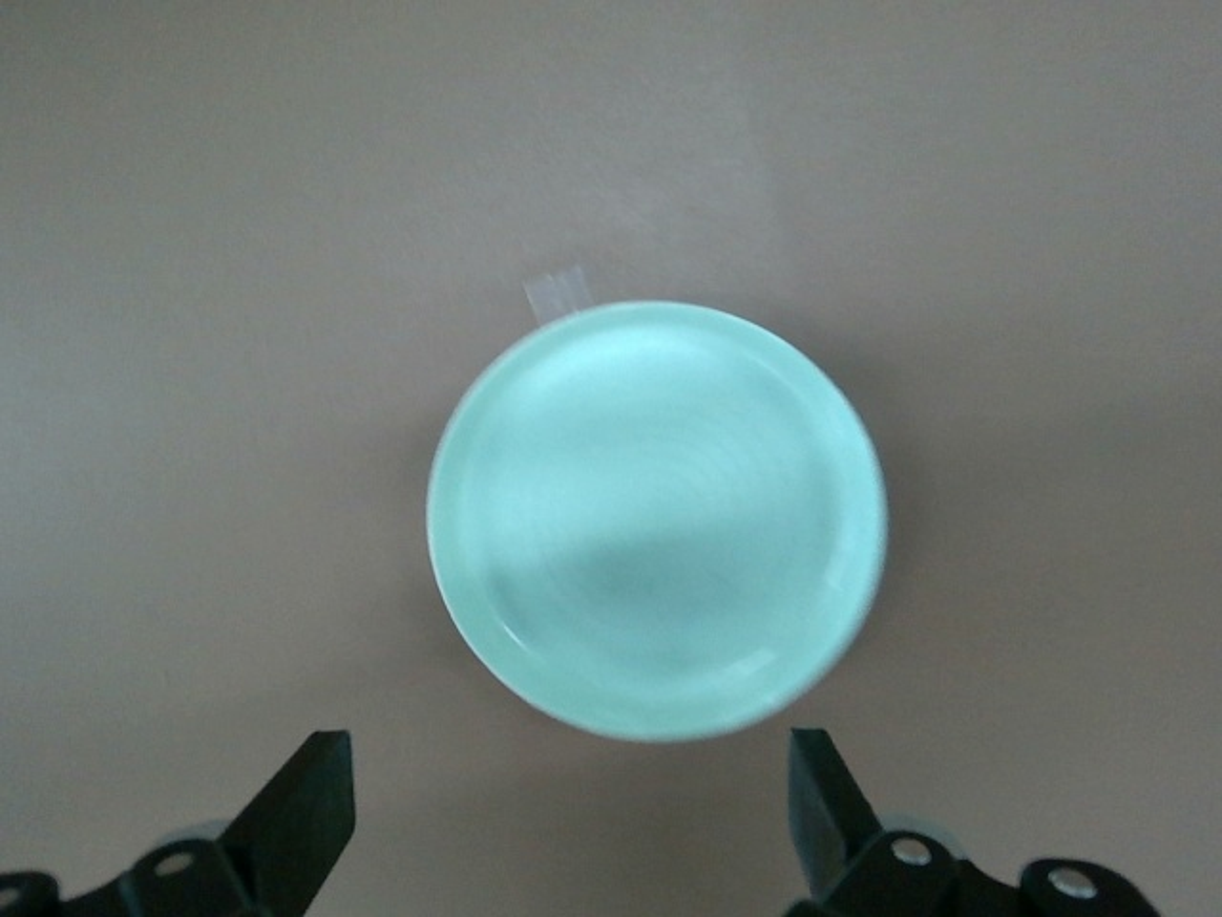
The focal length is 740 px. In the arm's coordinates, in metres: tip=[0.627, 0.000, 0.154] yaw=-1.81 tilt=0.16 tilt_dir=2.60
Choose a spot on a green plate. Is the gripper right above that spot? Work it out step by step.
Green plate: at (657, 516)
Where the gripper would land: (609, 526)
Offset right in the picture ≈ 0.021 m
Offset up in the picture ≈ 0.004 m
Picture right, in the arm's axes = (cos(yaw), sin(yaw)) = (cos(-1.81), sin(-1.81)) = (-0.237, -0.972)
Picture up, in the arm's axes = (-sin(yaw), cos(yaw)) = (0.972, -0.237)
Move = offset right × picture right + offset up × picture up = 0.021 × (-0.237, -0.972) + 0.004 × (0.972, -0.237) = (-0.001, -0.021) m
Goal = tip + move = (0.627, 0.000) + (-0.001, -0.021) = (0.626, -0.021) m
Distance to move = √((-0.001)² + (-0.021)²) = 0.021 m
Lined up (within 0.02 m)? 0.021 ≥ 0.02, so no
